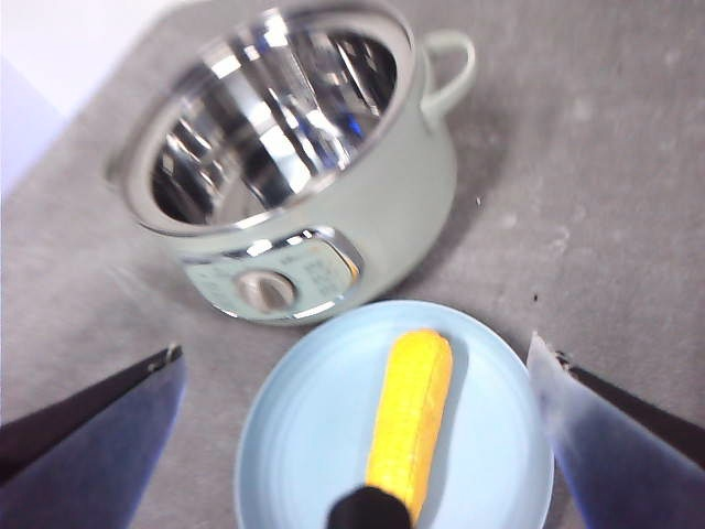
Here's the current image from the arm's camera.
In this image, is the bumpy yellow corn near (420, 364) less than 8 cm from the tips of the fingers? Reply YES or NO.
NO.

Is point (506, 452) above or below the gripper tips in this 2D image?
Below.

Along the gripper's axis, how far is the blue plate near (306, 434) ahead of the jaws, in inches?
6.4 in.

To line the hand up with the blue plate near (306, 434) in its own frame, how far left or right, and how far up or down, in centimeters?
Left by 3.7 cm, down by 16.2 cm.

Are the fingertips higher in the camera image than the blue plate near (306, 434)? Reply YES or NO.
YES.

